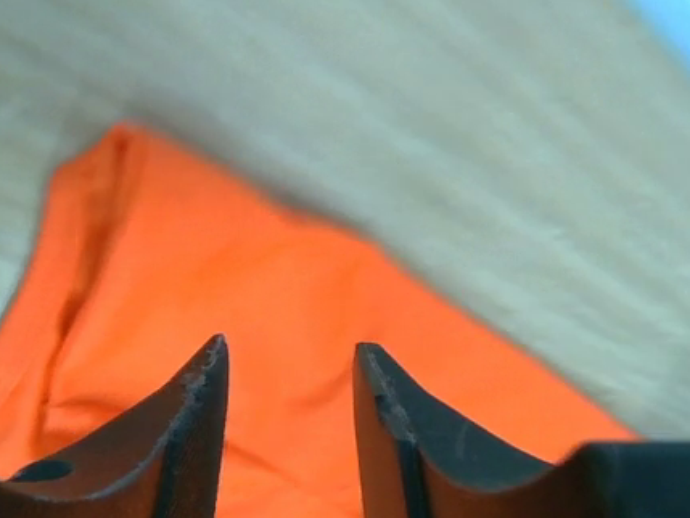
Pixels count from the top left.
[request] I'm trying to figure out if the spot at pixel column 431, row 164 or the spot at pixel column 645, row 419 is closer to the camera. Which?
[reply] The closer one is the spot at pixel column 431, row 164.
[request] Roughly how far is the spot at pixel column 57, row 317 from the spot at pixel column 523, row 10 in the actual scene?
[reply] Looks like 22.0 centimetres.
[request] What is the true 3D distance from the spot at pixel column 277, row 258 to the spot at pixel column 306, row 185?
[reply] Looks like 3.0 centimetres.
